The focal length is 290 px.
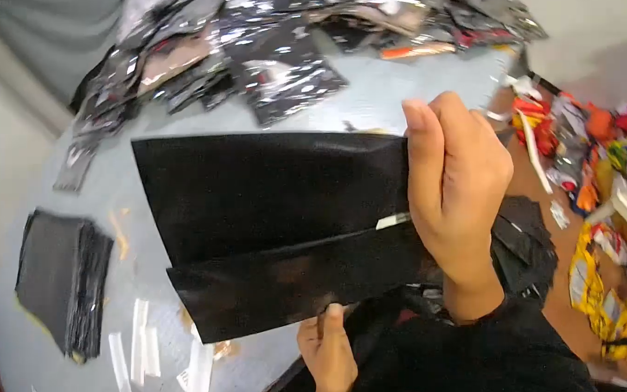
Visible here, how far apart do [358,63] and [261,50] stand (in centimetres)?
22.2

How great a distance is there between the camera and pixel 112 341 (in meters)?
0.429

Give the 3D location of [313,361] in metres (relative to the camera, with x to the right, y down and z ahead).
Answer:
(-0.001, 0.165, 0.252)

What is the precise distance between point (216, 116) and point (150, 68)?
23.2 cm

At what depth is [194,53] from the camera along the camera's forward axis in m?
0.538

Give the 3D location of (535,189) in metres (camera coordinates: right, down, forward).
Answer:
(1.014, -0.039, 1.014)

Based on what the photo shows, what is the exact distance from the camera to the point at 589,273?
765 mm

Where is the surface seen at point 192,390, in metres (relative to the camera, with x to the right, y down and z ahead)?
(-0.210, 0.324, 0.366)

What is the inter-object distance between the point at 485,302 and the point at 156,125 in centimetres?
77.9

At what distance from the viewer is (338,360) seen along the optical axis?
0.245 metres

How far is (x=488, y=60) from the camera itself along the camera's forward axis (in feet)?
1.746

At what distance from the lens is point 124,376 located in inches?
15.40

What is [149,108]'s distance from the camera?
644 millimetres

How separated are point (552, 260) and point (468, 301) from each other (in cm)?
89.2

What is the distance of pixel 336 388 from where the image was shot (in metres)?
0.246

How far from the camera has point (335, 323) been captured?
24.0 centimetres
